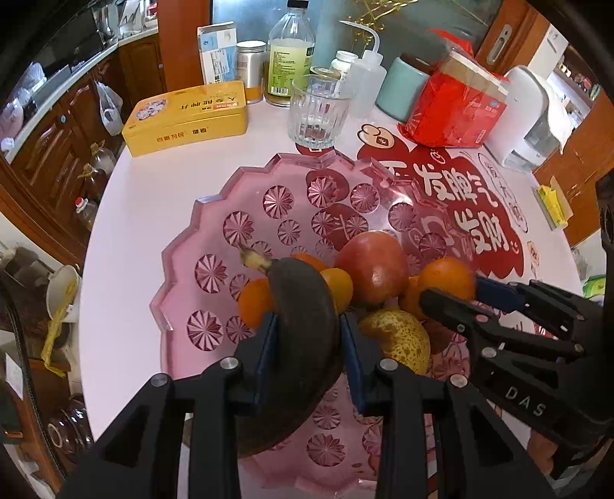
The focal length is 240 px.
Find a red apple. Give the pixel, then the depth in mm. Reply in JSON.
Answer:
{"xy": [374, 267], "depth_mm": 170}

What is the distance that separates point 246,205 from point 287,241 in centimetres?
5.0

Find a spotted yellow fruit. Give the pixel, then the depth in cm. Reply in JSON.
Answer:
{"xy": [399, 340], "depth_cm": 14.6}

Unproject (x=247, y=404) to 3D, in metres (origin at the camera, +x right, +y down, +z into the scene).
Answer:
(-0.018, 0.046, 0.063)

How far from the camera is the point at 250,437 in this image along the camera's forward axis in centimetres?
8.8

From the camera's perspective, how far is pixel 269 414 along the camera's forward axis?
0.092 m

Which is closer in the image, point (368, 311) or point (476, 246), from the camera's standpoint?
point (368, 311)

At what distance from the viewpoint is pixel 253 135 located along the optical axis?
298 mm

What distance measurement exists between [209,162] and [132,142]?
129 millimetres

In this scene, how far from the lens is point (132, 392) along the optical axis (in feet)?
0.492

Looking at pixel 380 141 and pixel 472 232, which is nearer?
pixel 472 232

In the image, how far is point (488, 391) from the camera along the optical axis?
0.062 metres

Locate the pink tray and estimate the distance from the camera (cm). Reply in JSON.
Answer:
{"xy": [200, 246], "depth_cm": 16.2}

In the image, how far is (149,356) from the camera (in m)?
0.169

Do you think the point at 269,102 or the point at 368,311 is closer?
the point at 368,311

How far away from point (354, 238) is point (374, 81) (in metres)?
0.309

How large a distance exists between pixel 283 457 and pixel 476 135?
2.020 ft

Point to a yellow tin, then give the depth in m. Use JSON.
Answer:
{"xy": [188, 115], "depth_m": 0.239}

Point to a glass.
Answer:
(317, 111)

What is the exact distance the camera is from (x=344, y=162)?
0.205 metres

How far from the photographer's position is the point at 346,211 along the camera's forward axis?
0.225 m

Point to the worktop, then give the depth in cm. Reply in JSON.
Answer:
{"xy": [131, 215], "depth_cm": 22.0}

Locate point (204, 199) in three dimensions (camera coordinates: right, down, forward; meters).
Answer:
(-0.077, -0.047, 0.164)
